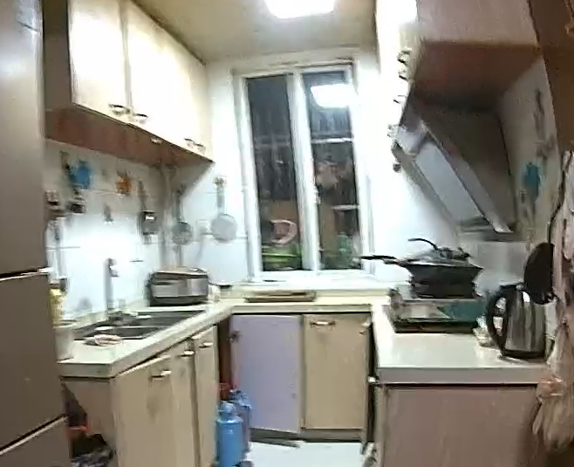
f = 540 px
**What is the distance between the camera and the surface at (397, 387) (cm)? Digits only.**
139

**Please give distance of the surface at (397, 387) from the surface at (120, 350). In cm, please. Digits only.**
93

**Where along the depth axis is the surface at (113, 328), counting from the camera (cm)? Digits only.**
215

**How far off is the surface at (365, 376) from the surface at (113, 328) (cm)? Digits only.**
135

